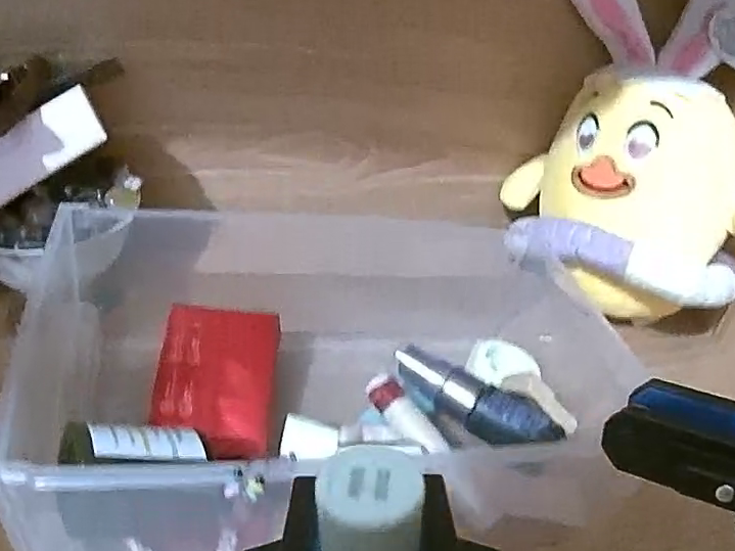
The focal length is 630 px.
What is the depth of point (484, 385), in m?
0.294
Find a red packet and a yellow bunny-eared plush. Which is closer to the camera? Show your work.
Red packet: pixel (216, 366), depth ≈ 28.4 cm
Yellow bunny-eared plush: pixel (647, 158), depth ≈ 35.6 cm
Depths: 28.4 < 35.6
Answer: red packet
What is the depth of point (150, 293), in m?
0.310
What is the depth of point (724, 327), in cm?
43.7
